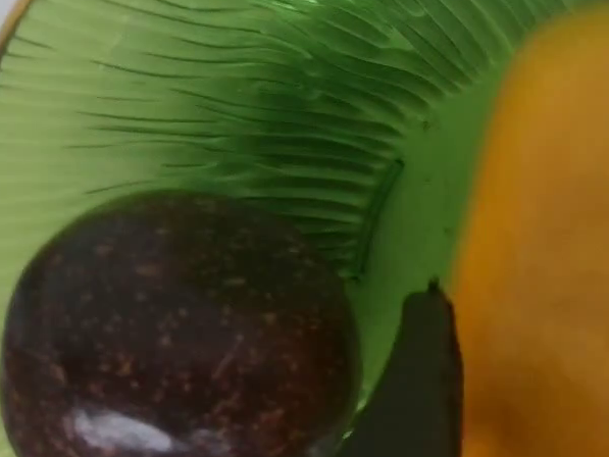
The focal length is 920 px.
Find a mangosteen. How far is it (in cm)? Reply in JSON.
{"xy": [179, 347], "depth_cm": 15.3}
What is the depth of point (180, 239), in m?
0.160
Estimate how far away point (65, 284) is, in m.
0.157
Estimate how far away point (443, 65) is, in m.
0.206
